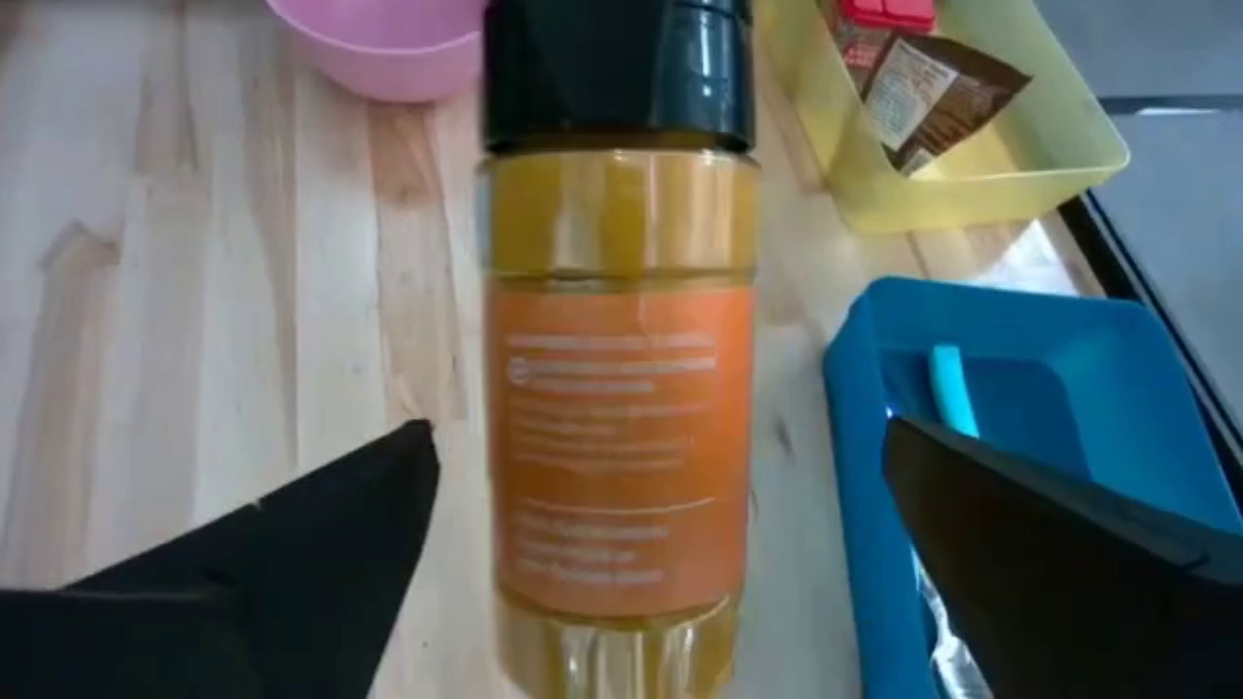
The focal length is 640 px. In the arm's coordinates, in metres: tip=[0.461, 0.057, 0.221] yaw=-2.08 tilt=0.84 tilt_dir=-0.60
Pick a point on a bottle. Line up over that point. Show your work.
Bottle: pixel (618, 173)
Where the gripper would land: (680, 454)
Error right in the picture: about -0.015 m
Error up in the picture: about 0.023 m
Picture right, in the arm's axes = (cos(yaw), sin(yaw)) = (cos(-2.08), sin(-2.08)) = (-0.487, -0.873)
Picture up, in the arm's axes = (-sin(yaw), cos(yaw)) = (0.873, -0.487)
Move = error right * picture right + error up * picture up = -0.015 * (-0.487, -0.873) + 0.023 * (0.873, -0.487) = (0.027, 0.002) m
Goal = tip + move = (0.461, 0.057) + (0.027, 0.002) = (0.488, 0.059) m
Length of the move = sqrt(0.027^2 + 0.002^2) = 0.027 m
Lined up before the move (within 0.02 m)? 0.027 >= 0.02, so no
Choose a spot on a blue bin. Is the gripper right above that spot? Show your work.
Blue bin: pixel (1076, 379)
Where the gripper would land: (680, 454)
Error right in the picture: about 0.307 m
Error up in the picture: about 0.130 m
Picture right, in the arm's axes = (cos(yaw), sin(yaw)) = (cos(-2.08), sin(-2.08)) = (-0.487, -0.873)
Picture up, in the arm's axes = (-sin(yaw), cos(yaw)) = (0.873, -0.487)
Move = error right * picture right + error up * picture up = 0.307 * (-0.487, -0.873) + 0.130 * (0.873, -0.487) = (-0.036, -0.331) m
Goal = tip + move = (0.461, 0.057) + (-0.036, -0.331) = (0.425, -0.274) m
Length of the move = sqrt((-0.036)^2 + (-0.331)^2) = 0.333 m
Lined up (within 0.02 m)? 0.333 >= 0.02, so no
